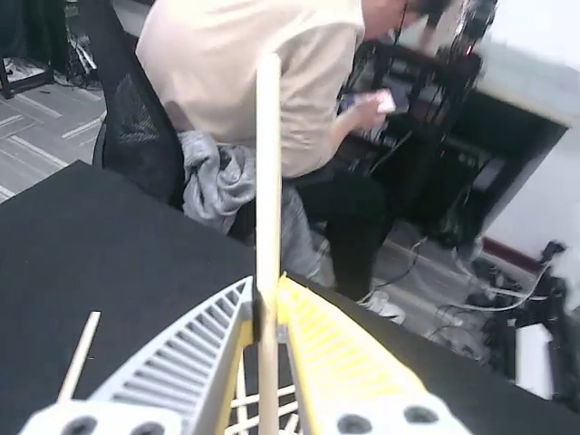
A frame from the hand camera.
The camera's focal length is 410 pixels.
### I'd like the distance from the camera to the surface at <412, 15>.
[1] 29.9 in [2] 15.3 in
1

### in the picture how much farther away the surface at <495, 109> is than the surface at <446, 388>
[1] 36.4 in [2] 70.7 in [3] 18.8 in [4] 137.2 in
1

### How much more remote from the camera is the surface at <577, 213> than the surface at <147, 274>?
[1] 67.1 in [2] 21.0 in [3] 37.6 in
3

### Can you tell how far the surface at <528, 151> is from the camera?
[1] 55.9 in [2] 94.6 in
1

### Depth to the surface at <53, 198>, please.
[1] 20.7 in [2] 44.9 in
1

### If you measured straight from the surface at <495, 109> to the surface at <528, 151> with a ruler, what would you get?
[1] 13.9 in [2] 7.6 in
2

